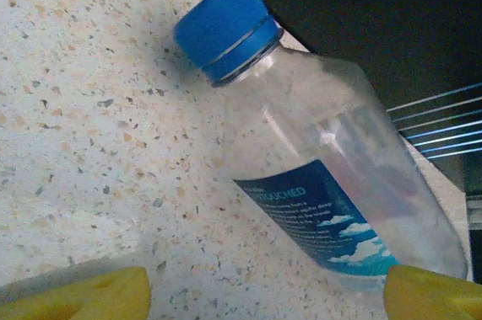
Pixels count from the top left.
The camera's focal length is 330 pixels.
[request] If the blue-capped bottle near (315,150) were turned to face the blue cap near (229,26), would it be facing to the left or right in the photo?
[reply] Left.
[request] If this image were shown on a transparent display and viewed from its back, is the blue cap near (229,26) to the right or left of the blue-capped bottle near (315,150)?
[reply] Right.
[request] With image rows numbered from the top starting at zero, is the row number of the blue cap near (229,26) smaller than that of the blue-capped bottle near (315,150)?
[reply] Yes.
